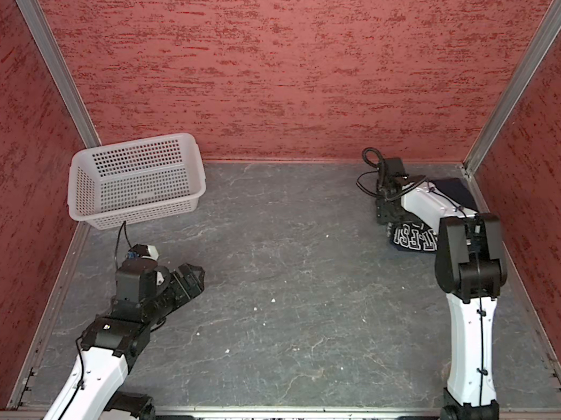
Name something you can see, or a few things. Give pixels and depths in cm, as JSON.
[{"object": "white plastic laundry basket", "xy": [114, 184], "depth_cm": 116.8}]
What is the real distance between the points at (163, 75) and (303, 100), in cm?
38.8
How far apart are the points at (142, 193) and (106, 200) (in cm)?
10.4
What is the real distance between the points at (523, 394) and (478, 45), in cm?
81.5
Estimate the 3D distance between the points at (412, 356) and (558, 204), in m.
0.496
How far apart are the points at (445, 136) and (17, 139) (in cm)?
116.3
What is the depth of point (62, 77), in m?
1.012
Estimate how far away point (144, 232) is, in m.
1.068
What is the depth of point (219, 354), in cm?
85.8
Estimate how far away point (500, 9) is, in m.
0.902
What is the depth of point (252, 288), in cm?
96.1
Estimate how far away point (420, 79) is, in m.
1.040
